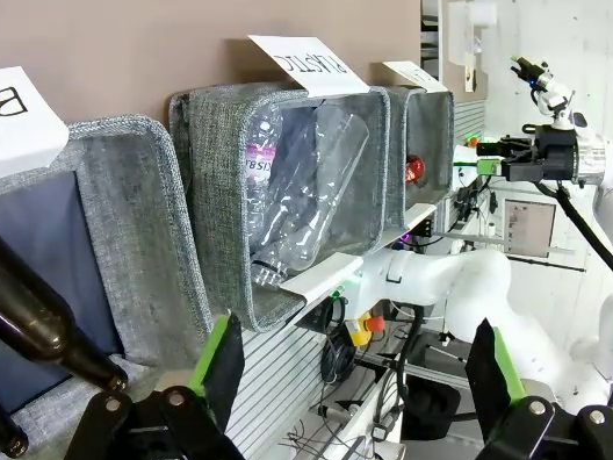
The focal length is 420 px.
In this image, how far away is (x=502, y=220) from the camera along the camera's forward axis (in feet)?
8.446

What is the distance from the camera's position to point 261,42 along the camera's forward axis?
39.5 centimetres

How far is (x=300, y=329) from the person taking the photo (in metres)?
0.896

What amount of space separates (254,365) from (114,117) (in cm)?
62.4

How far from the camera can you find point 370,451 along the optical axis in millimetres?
1109

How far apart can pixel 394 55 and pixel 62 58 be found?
2.103 ft

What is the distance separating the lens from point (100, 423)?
0.087m

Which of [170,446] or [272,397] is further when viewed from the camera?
[272,397]

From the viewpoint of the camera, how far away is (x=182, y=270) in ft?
0.969

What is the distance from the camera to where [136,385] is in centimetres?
32.7

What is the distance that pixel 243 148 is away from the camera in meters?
0.318

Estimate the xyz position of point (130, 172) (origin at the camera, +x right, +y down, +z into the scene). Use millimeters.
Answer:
(-132, -43, 296)

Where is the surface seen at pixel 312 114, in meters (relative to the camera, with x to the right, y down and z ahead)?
(0.008, -0.150, 0.535)

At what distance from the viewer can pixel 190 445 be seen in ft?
0.273

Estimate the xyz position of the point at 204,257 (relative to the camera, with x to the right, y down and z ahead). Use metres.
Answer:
(-0.093, 0.025, 0.376)

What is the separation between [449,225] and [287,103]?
5.821 ft

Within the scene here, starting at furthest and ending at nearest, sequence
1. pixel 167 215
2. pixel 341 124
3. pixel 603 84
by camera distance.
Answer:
pixel 603 84, pixel 341 124, pixel 167 215

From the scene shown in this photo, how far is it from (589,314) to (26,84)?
385.5 cm

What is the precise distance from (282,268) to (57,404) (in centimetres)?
28.0

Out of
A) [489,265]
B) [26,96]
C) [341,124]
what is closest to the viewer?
[26,96]

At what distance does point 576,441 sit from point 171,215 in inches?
10.46

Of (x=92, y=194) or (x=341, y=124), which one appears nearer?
(x=92, y=194)

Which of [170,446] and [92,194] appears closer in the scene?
[170,446]
